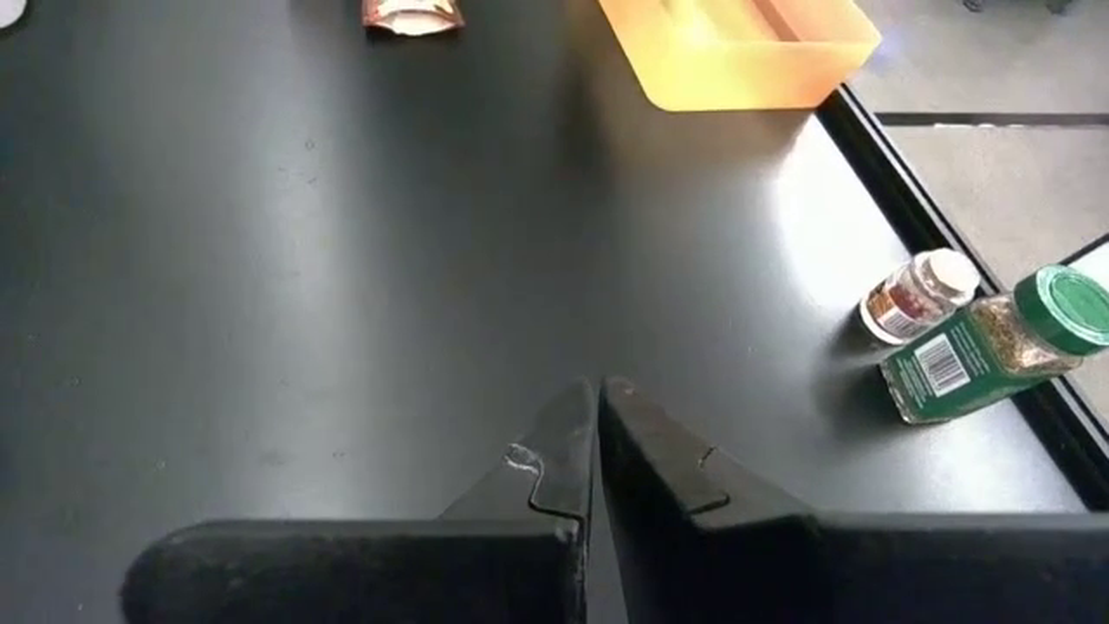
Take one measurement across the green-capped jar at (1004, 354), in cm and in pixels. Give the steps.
Actual span ≈ 4.9 cm
Edge pixels: (978, 300), (1022, 389)
Span in the image = √((1022 - 978)² + (389 - 300)²) = 99 px
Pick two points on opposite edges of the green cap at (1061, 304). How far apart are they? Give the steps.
Actual span ≈ 4.1 cm
Edge pixels: (1061, 267), (1061, 351)
Span in the image = 351 - 267 = 84 px
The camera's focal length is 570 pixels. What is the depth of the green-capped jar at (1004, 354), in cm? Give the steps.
Distance = focal length · actual span / span in the image = 570 · 4.9 / 99 = 28.2 cm
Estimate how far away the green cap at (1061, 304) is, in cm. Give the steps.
Distance = focal length · actual span / span in the image = 570 · 4.1 / 84 = 27.8 cm
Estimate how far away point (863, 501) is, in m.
0.311
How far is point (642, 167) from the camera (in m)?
0.408
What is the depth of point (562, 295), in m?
0.339
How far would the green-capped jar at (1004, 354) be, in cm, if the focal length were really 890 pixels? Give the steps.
Distance = focal length · actual span / span in the image = 890 · 4.9 / 99 = 44.1 cm
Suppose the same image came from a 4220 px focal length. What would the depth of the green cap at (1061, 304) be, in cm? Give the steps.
Distance = focal length · actual span / span in the image = 4220 · 4.1 / 84 = 206.0 cm
